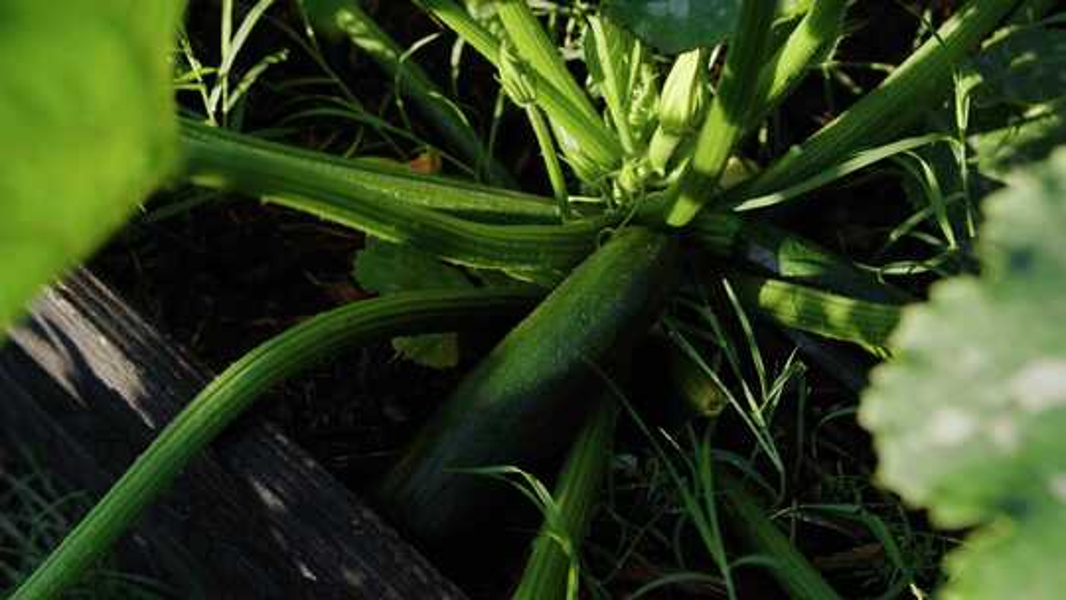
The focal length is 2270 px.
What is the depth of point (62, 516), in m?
1.661
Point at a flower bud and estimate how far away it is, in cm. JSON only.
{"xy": [678, 107], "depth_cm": 139.4}
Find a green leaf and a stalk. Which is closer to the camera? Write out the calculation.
Green leaf: pixel (407, 279), depth ≈ 147.5 cm
Stalk: pixel (391, 212), depth ≈ 128.4 cm
Compare the depths: 128.4 < 147.5
Closer to the camera: stalk
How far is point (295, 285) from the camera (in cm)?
156.2
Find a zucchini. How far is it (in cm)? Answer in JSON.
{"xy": [530, 385], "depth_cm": 137.6}
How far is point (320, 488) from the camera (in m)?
1.356
